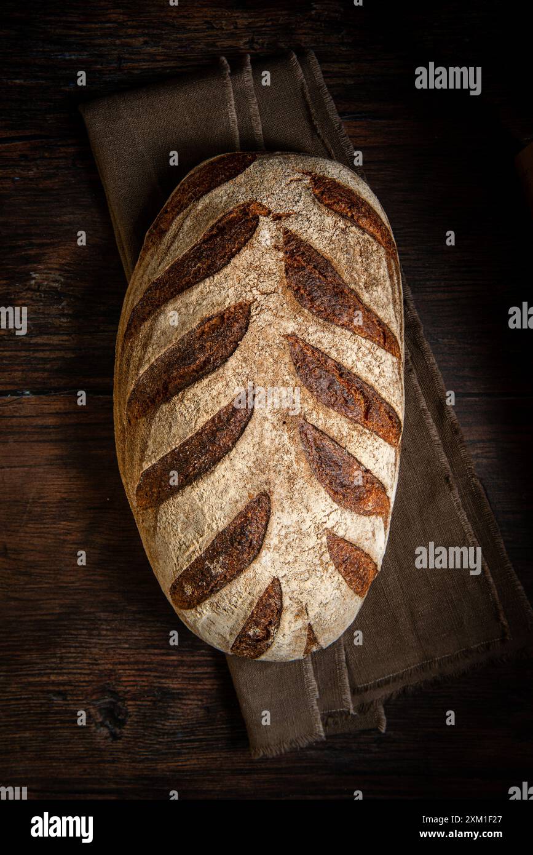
what depth is the oval bread loaf at (265, 398) at
1: 89.0cm 2: 20.2cm 3: 42.4cm
3
Give your best guess for how wide the oval bread loaf at (265, 398) is.
1: 15.7cm 2: 8.7cm
1
What's the span of the oval bread loaf at (265, 398) along its longest direction?
1: 27.5cm 2: 19.0cm
1
